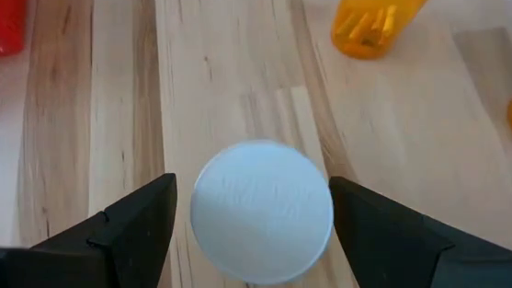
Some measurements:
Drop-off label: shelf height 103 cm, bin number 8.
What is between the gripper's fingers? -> A round, pale object
What's the grasp width for the thing located at [261, 212]? Tell me briefly. -> Close to 0.042 metres.
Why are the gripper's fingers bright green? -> They aren't green; the gripper's fingers are black.
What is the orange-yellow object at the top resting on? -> A wooden surface
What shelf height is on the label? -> The label gives a shelf height of 103 cm.
